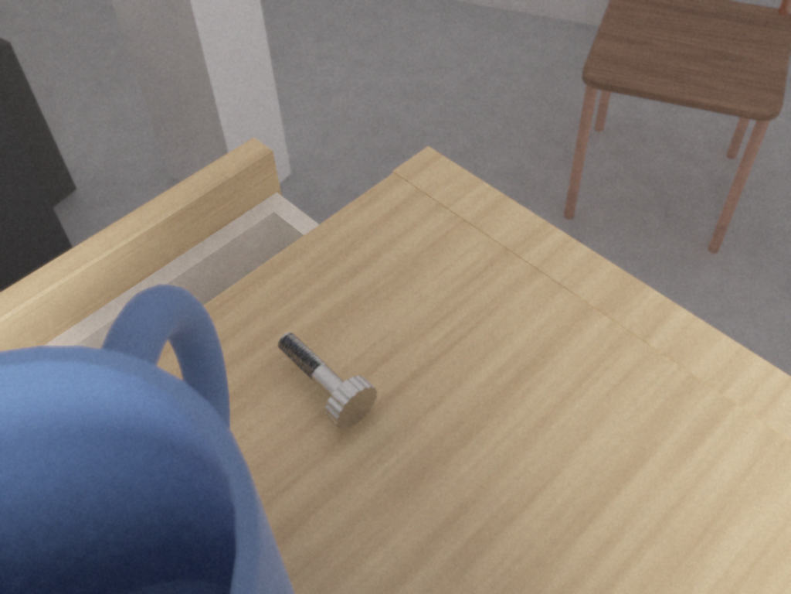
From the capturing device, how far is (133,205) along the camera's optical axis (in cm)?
235.0

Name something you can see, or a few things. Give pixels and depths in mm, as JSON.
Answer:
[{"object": "bolt", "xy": [341, 393], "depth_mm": 218}]

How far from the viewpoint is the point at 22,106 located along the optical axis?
2121mm

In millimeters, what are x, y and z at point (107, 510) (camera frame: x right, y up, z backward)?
(-57, -42, -166)

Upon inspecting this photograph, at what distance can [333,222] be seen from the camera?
0.28m

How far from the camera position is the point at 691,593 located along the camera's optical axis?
0.20 m

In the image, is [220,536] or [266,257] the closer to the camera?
[220,536]

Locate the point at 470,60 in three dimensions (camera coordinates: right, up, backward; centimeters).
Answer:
(24.2, 76.7, -271.6)

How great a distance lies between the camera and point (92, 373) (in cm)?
12.8

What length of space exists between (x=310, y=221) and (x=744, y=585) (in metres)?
0.20

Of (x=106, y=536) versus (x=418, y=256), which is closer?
(x=106, y=536)

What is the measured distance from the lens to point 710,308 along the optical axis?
2050mm

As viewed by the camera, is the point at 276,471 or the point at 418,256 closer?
the point at 276,471

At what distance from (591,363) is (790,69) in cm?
265.4

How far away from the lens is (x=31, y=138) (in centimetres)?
218.7

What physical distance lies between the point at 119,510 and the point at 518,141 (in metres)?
2.39

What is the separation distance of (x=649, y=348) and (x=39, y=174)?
229.7cm

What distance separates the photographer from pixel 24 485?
0.15 m
